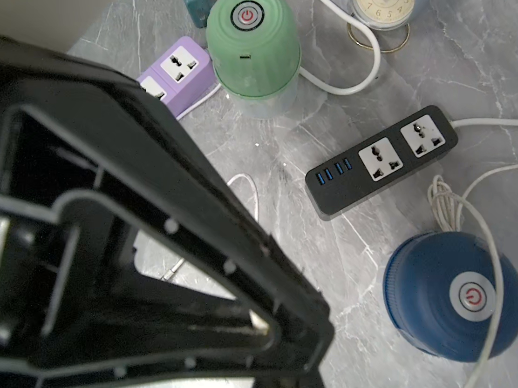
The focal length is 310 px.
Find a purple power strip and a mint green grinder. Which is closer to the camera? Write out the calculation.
Purple power strip: at (179, 78), depth ≈ 35.8 cm
Mint green grinder: at (250, 31), depth ≈ 26.7 cm
Compare the depths: 26.7 < 35.8
Answer: mint green grinder
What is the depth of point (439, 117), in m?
0.325
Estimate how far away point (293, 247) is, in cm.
33.5
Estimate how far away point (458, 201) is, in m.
0.330
